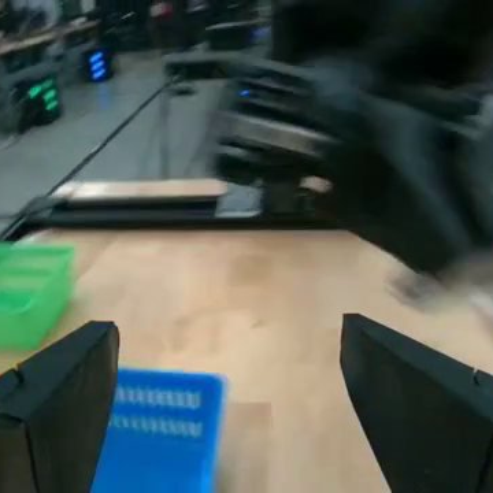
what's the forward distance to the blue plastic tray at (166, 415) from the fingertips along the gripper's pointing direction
Roughly 155 mm ahead of the tips.
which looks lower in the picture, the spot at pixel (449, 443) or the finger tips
In the picture, the spot at pixel (449, 443) appears lower than the finger tips.
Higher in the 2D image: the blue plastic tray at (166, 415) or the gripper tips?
In the 2D image, the gripper tips appear higher than the blue plastic tray at (166, 415).
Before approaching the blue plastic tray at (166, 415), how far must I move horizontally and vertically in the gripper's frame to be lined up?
Shift 25 mm left and 158 mm down.
